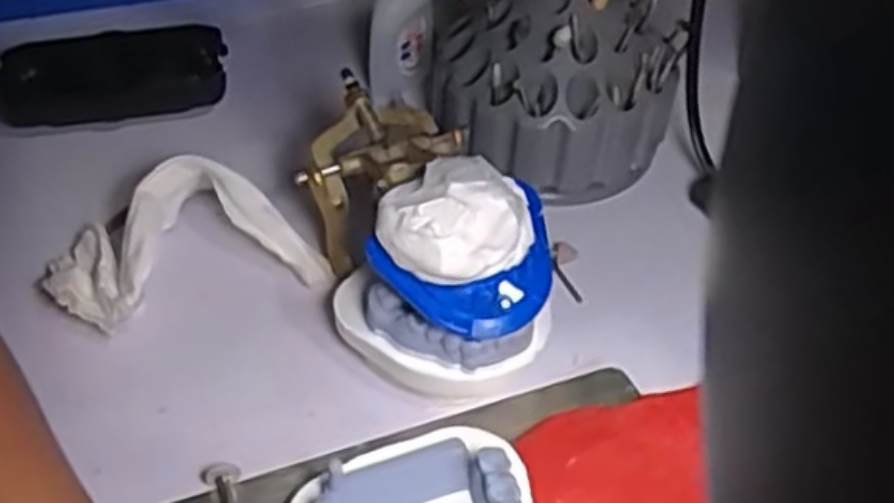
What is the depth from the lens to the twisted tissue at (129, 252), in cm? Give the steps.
Edges: (41, 292), (308, 240)
Physical size across the view ≈ 11.3 cm
Size in pixels = √((308 − 41)² + (292 − 240)²) = 272 px
Focal length ≈ 970 px
Distance from the camera = focal length × physical size ÷ size in pixels = 970 × 11.3 ÷ 272 = 40.3 cm
